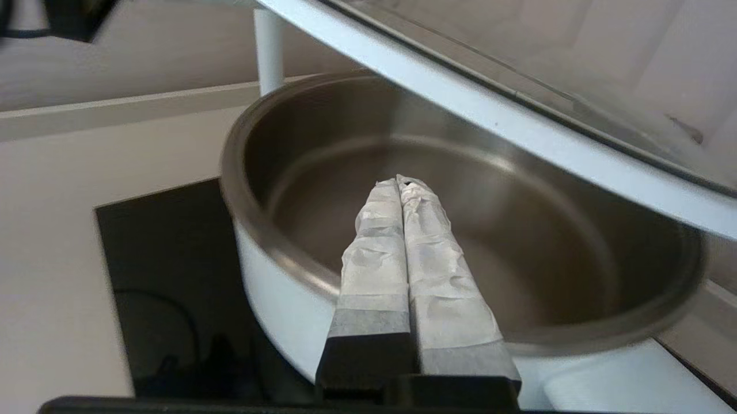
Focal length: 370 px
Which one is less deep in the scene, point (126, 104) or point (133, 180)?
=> That's point (133, 180).
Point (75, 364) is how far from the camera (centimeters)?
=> It's about 22.4 centimeters away.
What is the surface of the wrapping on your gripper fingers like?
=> It is a whitish, wrinkled tape-like wrapping with overlapping layers.
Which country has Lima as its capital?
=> Peru
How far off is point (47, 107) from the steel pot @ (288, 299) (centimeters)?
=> About 47.9 centimeters apart.
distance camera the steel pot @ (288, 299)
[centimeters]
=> 19.1 centimeters from the camera.
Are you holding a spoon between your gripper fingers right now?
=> No, no spoon.
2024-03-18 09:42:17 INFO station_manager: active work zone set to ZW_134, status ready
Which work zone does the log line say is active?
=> ZW_134
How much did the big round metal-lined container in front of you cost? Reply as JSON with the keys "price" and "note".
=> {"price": null, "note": "The price can't be told from the photo."}
